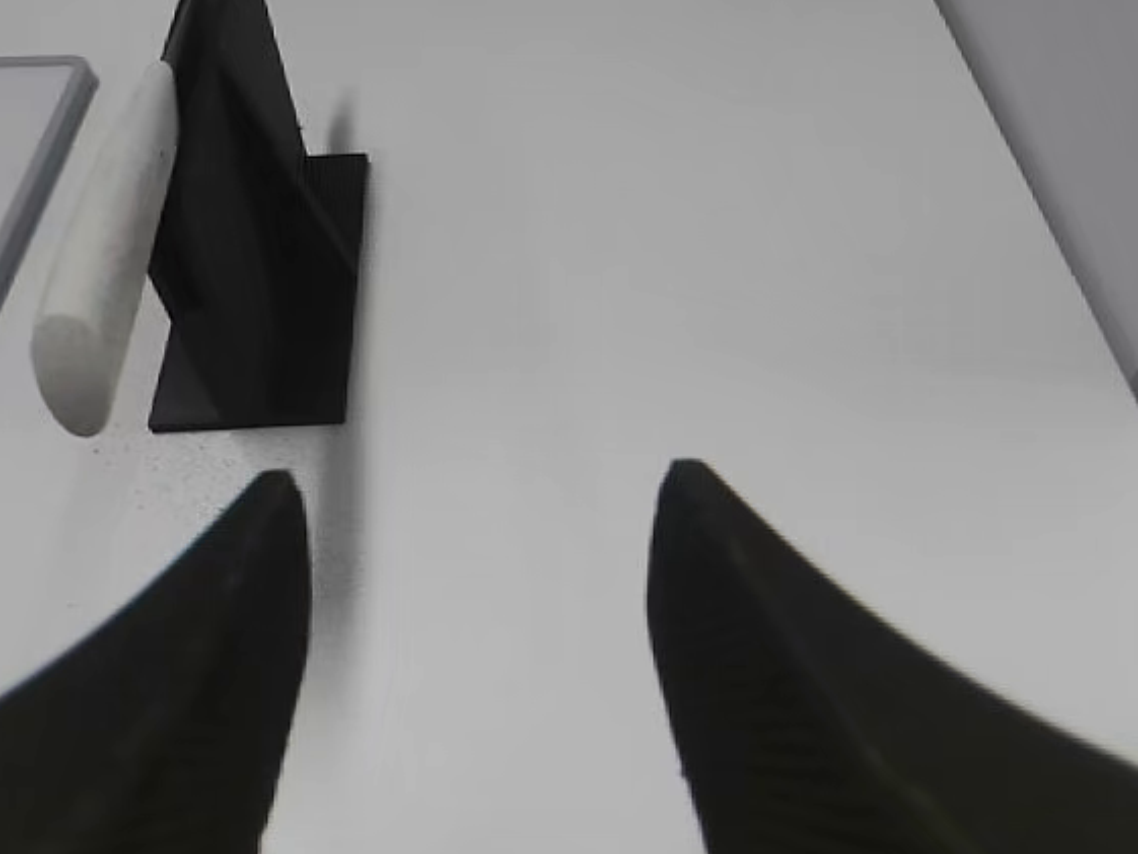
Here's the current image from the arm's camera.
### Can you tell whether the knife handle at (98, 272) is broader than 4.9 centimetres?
no

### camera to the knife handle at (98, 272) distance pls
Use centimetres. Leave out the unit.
25

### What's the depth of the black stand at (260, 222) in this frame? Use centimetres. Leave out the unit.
39

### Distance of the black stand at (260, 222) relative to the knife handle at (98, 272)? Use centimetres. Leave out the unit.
14

